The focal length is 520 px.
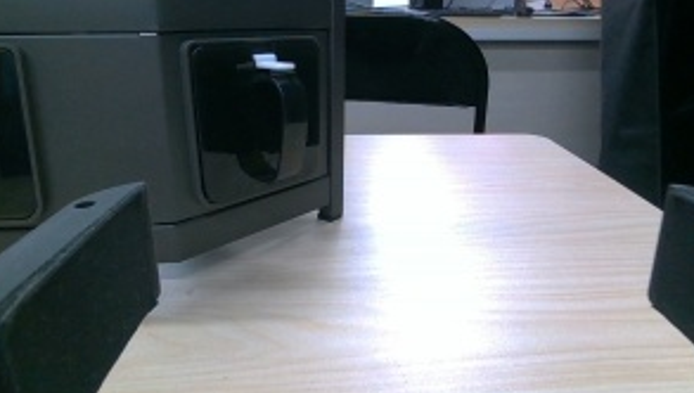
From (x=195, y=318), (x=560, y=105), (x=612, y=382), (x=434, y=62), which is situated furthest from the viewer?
(x=560, y=105)

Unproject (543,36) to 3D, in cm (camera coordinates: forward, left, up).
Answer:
(156.7, -61.1, 49.7)

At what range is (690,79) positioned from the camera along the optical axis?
4.030 ft

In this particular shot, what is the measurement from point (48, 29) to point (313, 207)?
0.622 feet

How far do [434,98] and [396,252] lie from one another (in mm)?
687

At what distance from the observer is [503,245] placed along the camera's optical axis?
1.168 feet

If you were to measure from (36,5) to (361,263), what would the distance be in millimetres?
223

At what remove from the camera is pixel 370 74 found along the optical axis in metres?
0.995

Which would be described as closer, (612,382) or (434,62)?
(612,382)

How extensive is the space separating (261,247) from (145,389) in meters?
0.146

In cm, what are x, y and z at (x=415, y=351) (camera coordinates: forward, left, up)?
(24.3, -3.2, -7.2)

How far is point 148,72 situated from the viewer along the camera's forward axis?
242mm

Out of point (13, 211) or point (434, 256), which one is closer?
point (13, 211)

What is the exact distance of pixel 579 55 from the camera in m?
1.588

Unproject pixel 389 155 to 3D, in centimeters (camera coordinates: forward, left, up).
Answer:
(60.2, -5.0, 4.9)

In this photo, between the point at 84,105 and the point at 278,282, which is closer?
the point at 84,105

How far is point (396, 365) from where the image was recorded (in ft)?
0.765

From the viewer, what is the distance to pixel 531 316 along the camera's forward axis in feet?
0.885

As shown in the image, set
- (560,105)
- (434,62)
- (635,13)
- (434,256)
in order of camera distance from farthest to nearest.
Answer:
(560,105), (635,13), (434,62), (434,256)

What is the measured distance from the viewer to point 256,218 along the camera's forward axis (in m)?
0.316

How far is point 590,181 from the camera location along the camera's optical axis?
19.59 inches

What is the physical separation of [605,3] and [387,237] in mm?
1264

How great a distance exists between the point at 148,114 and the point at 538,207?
12.44 inches
